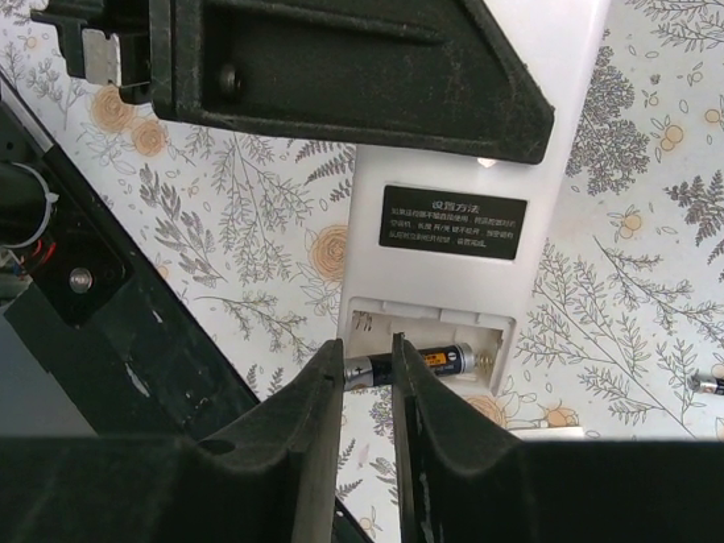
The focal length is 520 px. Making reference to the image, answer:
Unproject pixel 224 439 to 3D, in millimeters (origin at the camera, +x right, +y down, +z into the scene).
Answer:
(-21, 26, 78)

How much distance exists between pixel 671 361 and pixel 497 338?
0.222 m

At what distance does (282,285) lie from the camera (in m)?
0.371

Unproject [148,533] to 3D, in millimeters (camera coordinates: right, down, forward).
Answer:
(-14, 17, 33)

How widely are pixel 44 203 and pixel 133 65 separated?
1.176ft

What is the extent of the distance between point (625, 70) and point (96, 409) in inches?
17.64

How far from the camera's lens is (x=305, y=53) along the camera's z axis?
0.364 ft

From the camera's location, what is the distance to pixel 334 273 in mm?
363

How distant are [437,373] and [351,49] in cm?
9.3

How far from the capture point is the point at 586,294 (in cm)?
32.6

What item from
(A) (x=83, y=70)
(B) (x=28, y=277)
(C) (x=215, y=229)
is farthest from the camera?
(B) (x=28, y=277)

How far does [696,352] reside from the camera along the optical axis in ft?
1.020

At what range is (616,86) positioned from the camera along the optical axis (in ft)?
1.074

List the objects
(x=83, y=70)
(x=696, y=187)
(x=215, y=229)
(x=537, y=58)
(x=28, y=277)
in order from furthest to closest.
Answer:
1. (x=28, y=277)
2. (x=215, y=229)
3. (x=696, y=187)
4. (x=537, y=58)
5. (x=83, y=70)

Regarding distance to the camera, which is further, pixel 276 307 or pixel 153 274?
pixel 153 274

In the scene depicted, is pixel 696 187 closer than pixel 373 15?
No

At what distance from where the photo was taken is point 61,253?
0.407m

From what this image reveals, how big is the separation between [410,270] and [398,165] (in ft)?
0.096

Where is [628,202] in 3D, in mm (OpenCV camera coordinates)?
(168, -44, 323)

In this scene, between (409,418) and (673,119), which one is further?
(673,119)

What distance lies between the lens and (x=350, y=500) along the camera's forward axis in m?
0.355

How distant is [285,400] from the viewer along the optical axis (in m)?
0.097

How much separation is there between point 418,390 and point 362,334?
0.058 metres
